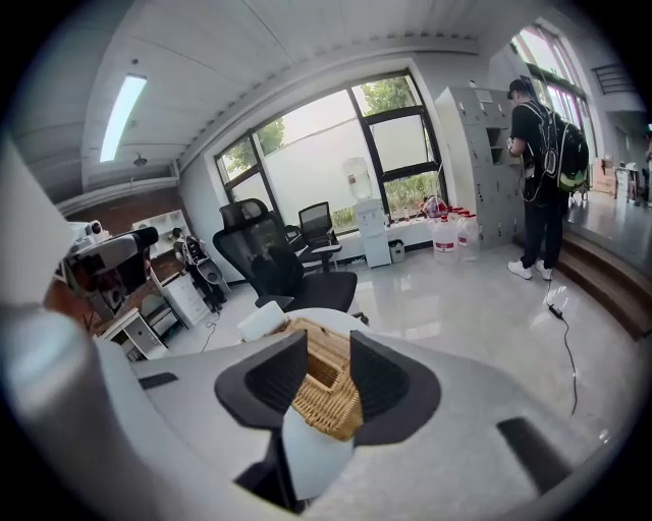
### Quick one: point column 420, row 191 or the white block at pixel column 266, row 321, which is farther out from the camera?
Point column 420, row 191.

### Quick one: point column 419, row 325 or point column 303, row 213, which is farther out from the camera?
Point column 303, row 213.

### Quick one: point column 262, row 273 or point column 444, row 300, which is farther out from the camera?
Point column 444, row 300.

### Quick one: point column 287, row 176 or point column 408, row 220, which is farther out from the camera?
Point column 287, row 176.

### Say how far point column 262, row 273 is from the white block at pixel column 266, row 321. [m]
Roughly 0.70 m.

